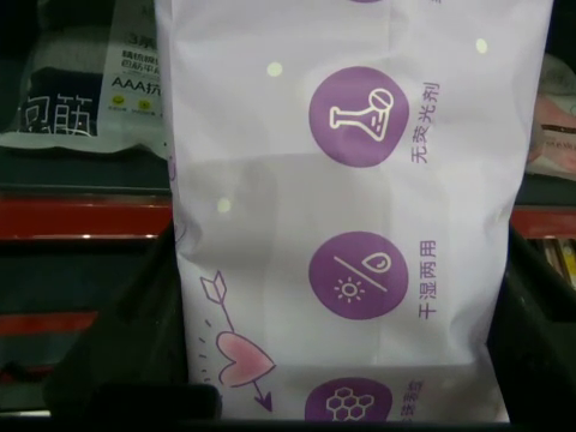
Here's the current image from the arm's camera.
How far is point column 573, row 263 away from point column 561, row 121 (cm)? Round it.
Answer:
Around 57 centimetres
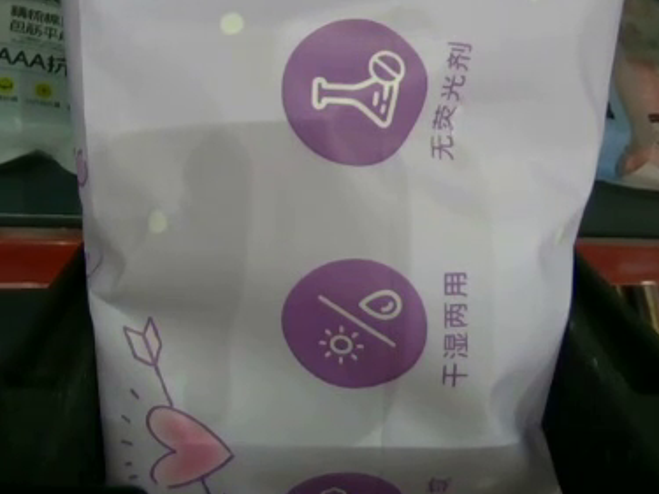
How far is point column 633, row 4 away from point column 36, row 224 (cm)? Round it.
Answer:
Around 49 centimetres
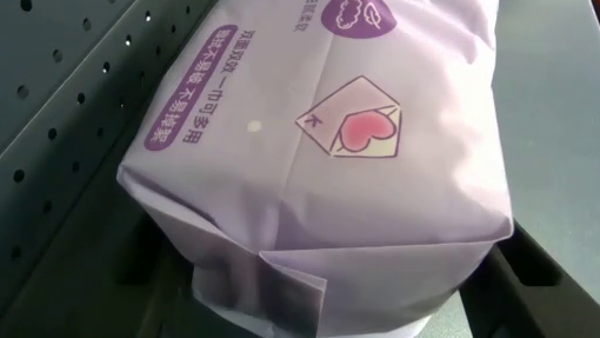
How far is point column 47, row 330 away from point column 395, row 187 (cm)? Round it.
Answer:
Around 16 centimetres
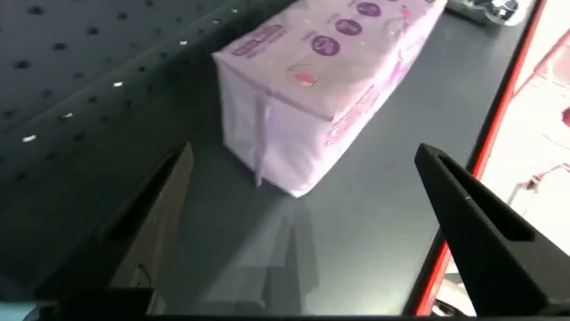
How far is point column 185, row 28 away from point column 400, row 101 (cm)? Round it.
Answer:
Around 23 centimetres
